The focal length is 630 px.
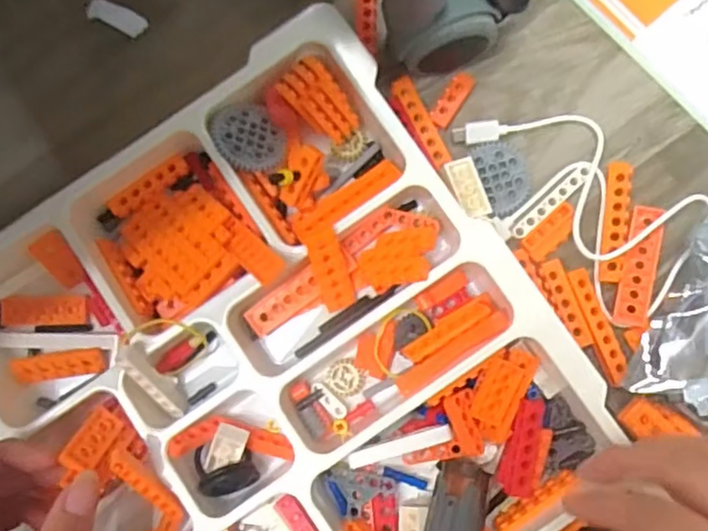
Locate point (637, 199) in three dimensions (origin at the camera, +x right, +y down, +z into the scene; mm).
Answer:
(154, -36, 344)

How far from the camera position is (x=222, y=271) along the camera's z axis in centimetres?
31.7

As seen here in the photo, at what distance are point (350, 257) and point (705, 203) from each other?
189mm

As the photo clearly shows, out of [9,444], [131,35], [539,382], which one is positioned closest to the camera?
[9,444]

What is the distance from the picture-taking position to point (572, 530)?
0.307m

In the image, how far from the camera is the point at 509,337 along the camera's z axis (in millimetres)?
311

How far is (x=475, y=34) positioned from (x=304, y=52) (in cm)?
8.9

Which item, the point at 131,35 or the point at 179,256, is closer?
the point at 179,256

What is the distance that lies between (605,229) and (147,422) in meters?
0.259

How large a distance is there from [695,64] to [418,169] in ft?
0.554

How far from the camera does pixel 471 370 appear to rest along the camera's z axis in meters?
0.318

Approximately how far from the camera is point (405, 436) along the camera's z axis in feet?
1.057

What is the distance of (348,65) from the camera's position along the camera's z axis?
31.5 centimetres

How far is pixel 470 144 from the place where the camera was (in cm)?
34.6

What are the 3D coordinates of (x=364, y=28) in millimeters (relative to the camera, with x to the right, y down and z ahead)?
(6, -134, 353)

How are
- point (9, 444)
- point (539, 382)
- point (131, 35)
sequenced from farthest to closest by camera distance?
point (131, 35)
point (539, 382)
point (9, 444)

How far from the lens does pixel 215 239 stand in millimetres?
326

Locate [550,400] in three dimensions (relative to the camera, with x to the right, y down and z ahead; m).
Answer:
(0.102, 0.070, 0.326)

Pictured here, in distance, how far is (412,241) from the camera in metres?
0.319

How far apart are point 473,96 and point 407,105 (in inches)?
1.51

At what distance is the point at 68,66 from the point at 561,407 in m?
0.336

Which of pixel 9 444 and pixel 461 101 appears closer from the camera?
pixel 9 444

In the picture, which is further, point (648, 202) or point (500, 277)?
point (648, 202)
